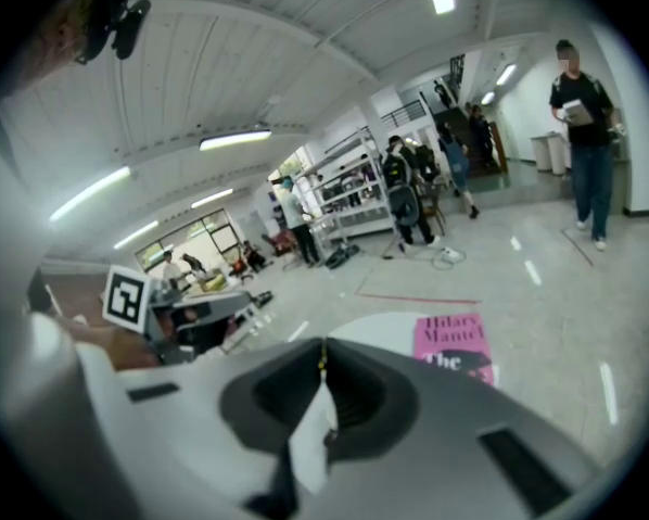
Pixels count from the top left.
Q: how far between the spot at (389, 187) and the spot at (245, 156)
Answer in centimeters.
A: The distance is about 363.3 centimeters.
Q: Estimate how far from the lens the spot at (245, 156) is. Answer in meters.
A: It's 3.440 meters away.
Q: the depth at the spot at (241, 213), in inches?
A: Somewhere near 207.5 inches.
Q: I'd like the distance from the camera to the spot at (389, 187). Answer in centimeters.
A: Close to 179.1 centimeters.
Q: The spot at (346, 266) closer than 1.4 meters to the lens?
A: No.
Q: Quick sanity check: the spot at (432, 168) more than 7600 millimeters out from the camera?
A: No.
